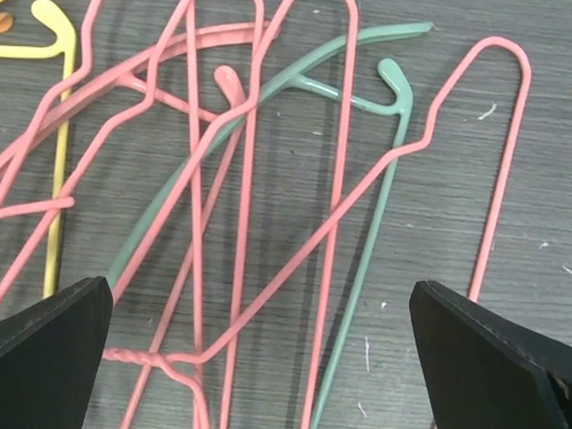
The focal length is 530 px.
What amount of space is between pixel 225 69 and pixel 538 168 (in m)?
0.17

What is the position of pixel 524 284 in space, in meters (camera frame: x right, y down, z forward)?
(0.118, 0.035, 0.263)

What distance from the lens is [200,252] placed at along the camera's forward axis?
0.25 metres

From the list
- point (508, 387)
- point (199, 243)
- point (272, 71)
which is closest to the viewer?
point (508, 387)

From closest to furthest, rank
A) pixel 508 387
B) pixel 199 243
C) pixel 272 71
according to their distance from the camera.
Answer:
1. pixel 508 387
2. pixel 199 243
3. pixel 272 71

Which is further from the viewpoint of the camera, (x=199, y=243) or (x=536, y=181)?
(x=536, y=181)

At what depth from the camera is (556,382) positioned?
0.257 feet

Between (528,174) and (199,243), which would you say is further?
(528,174)

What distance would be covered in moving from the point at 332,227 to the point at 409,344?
68 mm

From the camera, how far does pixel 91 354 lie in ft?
0.44

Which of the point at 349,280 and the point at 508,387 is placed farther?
the point at 349,280

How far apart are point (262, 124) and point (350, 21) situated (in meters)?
0.07

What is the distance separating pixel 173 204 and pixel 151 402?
95mm

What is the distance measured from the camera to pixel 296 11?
0.27 m

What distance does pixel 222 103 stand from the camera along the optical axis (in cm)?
26.5

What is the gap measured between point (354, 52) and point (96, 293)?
7.29 inches

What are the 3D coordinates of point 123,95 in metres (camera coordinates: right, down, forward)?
(-0.082, -0.060, 0.262)

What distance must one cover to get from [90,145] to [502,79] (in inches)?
8.30

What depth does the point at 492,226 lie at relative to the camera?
0.26 meters

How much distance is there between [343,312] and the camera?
0.838 ft

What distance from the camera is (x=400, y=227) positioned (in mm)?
262

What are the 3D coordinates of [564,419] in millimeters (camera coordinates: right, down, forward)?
(40, 30, 76)

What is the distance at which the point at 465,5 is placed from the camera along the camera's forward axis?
27.7 centimetres
